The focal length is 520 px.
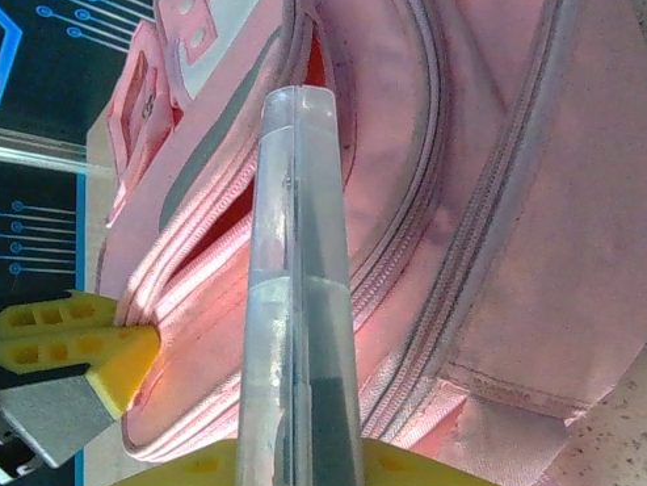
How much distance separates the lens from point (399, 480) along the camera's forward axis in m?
0.072

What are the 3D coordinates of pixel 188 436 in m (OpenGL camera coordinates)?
(-0.053, -0.075, -0.193)

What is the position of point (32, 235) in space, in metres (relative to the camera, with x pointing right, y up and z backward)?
(-0.502, 0.013, -0.854)

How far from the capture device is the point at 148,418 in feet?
0.684

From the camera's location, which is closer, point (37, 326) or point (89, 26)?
point (37, 326)

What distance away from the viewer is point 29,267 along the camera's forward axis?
838mm

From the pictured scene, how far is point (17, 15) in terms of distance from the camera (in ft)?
1.965

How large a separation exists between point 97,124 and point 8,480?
2.407 feet

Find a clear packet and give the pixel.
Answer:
(297,283)

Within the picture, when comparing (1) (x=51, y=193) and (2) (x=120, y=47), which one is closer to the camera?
(2) (x=120, y=47)

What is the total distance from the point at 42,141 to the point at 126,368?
2.681 feet

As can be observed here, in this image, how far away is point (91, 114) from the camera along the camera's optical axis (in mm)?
818

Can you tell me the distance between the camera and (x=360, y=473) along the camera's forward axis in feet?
0.223

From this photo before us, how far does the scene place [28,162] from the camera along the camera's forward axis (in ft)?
2.822

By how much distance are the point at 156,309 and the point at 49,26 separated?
58.0 cm

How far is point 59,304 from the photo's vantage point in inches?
8.33

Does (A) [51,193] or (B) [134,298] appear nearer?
(B) [134,298]

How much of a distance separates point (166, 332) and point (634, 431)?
18.9 cm
